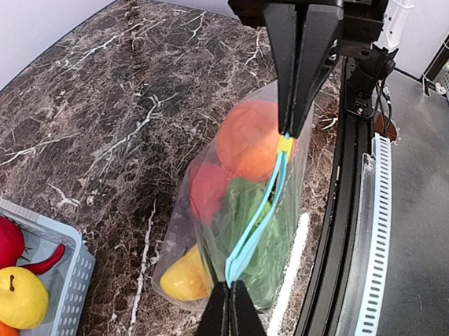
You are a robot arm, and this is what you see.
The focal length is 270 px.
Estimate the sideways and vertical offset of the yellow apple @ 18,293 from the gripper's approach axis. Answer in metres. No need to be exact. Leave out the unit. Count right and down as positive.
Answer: [-0.23, 0.14]
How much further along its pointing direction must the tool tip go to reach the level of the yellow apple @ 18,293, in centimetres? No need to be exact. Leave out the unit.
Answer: 6
